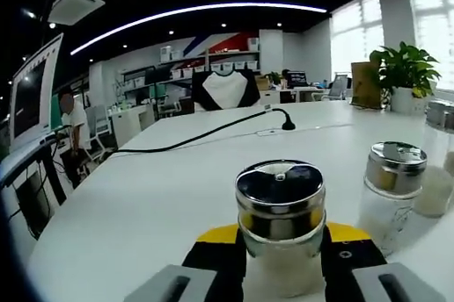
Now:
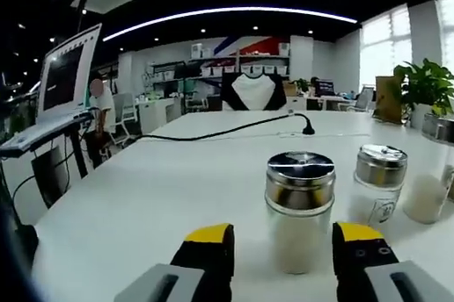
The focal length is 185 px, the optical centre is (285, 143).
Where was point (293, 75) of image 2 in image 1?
[264, 69]
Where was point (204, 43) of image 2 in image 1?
[173, 45]
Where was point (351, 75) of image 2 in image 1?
[323, 64]
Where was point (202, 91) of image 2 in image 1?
[174, 95]
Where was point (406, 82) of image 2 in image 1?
[383, 67]
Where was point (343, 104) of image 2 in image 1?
[317, 94]
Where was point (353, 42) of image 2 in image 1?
[323, 31]
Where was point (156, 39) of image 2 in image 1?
[124, 45]
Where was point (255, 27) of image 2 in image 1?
[223, 24]
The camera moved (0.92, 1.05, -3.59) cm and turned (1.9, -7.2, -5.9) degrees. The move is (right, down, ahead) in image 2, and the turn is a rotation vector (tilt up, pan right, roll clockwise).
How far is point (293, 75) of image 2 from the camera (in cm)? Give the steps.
In image 1: (264, 69)
Lens distortion: too large to triangulate
Estimated depth ≈ 490.5 cm
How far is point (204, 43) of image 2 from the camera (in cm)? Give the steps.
In image 1: (173, 45)
Lens distortion: too large to triangulate
Estimated depth ≈ 448.5 cm
